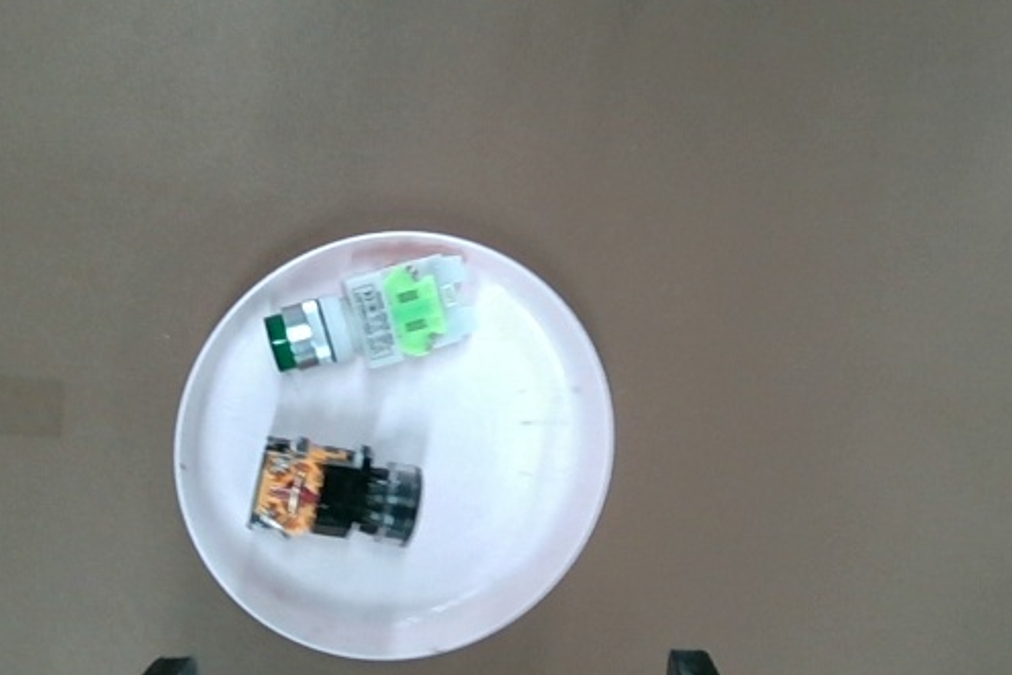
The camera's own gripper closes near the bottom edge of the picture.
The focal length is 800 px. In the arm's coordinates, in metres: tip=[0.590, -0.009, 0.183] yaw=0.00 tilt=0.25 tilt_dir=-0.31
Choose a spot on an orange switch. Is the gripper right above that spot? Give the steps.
Orange switch: at (340, 491)
Going straight down, the gripper lands at: (364, 466)
Offset right in the image ≈ -0.010 m
Offset up in the image ≈ -0.009 m
Image right, in the arm's axes = (cos(yaw), sin(yaw)) = (cos(0.00), sin(0.00)) = (1.000, 0.000)
Image up, in the arm's axes = (-sin(yaw), cos(yaw)) = (0.000, 1.000)
Move = offset right · image right + offset up · image up = -0.010 · (1.000, 0.000) + (-0.009) · (0.000, 1.000) = (-0.010, -0.009) m
Target = tip + move = (0.590, -0.009) + (-0.010, -0.009) = (0.580, -0.018) m
Length of the move = √((-0.010)² + (-0.009)²) = 0.013 m
Lined up (within 0.02 m)? 0.013 < 0.02, so yes
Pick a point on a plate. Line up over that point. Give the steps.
Plate: at (522, 426)
Going straight down, the gripper lands at: (364, 466)
Offset right in the image ≈ 0.074 m
Offset up in the image ≈ 0.005 m
Image right, in the arm's axes = (cos(yaw), sin(yaw)) = (cos(0.00), sin(0.00)) = (1.000, 0.000)
Image up, in the arm's axes = (-sin(yaw), cos(yaw)) = (0.000, 1.000)
Move = offset right · image right + offset up · image up = 0.074 · (1.000, 0.000) + 0.005 · (0.000, 1.000) = (0.074, 0.005) m
Target = tip + move = (0.590, -0.009) + (0.074, 0.005) = (0.664, -0.004) m
Length of the move = √(0.074² + 0.005²) = 0.074 m
Lined up already (within 0.02 m)? 0.074 ≥ 0.02, so no
